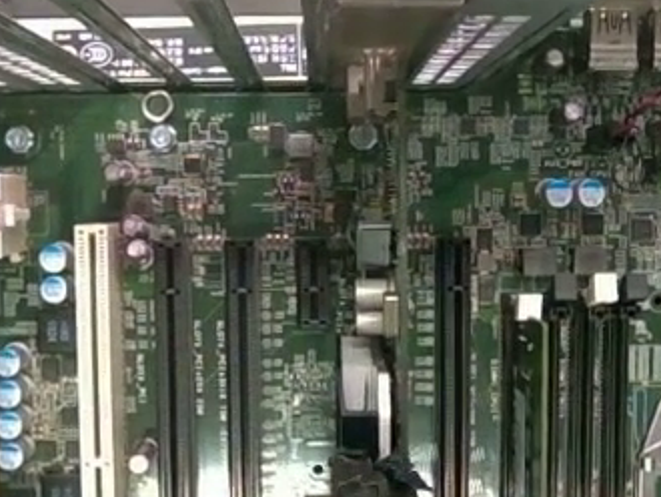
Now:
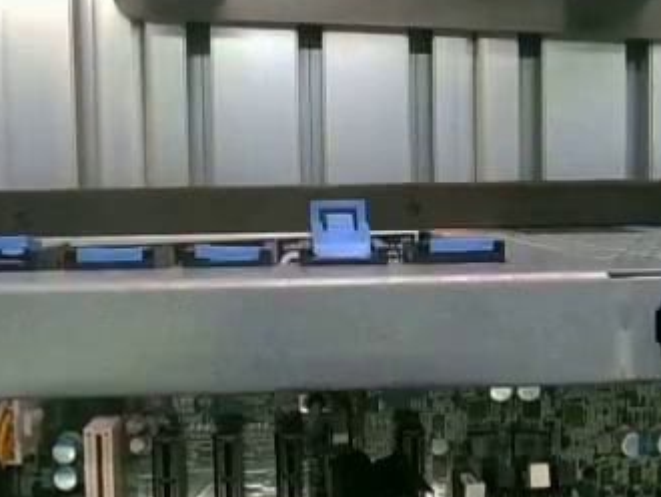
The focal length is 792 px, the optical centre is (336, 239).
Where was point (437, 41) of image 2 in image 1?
out of view
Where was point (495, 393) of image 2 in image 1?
[552, 197]
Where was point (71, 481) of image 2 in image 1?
[60, 294]
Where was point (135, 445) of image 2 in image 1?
[134, 249]
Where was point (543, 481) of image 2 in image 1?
[610, 295]
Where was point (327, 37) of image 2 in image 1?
out of view
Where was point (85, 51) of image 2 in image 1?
out of view
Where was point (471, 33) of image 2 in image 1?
out of view
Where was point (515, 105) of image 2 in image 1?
out of view
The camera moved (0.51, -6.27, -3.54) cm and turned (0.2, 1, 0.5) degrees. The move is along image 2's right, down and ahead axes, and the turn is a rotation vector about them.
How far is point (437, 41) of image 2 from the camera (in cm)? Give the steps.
Same point in image 1: out of view, so can't triangulate
Estimated depth ≈ 28.3 cm
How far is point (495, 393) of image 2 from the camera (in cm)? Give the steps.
Same point in image 1: (552, 197)
Lens distortion: small
With the camera's turn undone = (552, 197) rotated by (-0.2, -1, -0.5) degrees = (537, 198)
Disparity in y = 198 − 393 = -195 px
Pixels from centre = 198 − 239 = -41 px
Depth = (focal length × move down − pixels from centre × move ahead) / disparity = (792 × (-6.27) − (-41) × (-3.54)) / (-195) = (-4965.84 − 145.14) / (-195) = -5110.98 / (-195) = 26.2 cm
